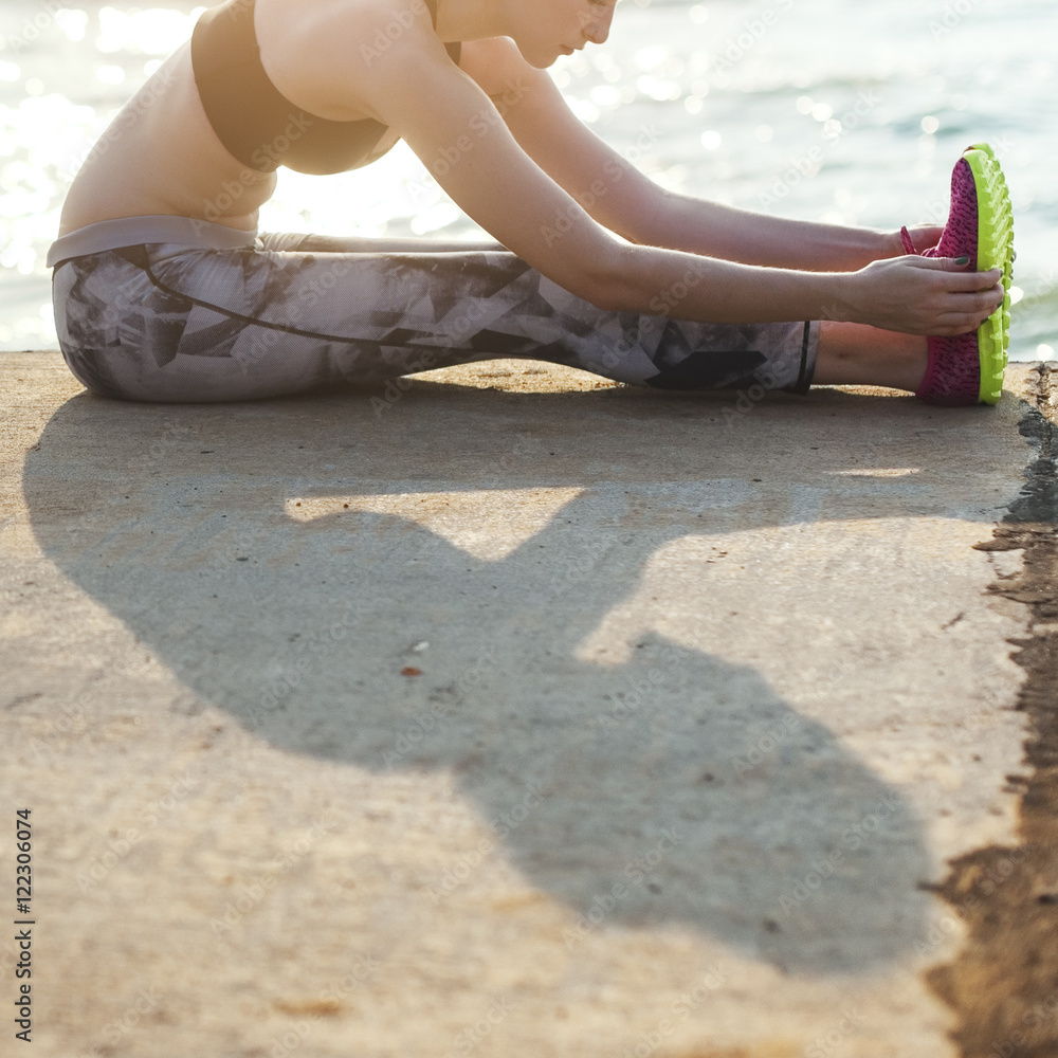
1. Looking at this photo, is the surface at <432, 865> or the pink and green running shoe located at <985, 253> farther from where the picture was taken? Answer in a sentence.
The pink and green running shoe located at <985, 253>, it's more distant.
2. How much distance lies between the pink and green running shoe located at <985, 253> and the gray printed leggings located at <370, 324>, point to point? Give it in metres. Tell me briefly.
Somewhere around 0.62 m.
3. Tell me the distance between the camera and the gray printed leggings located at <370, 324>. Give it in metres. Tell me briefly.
Maybe 1.98 m.
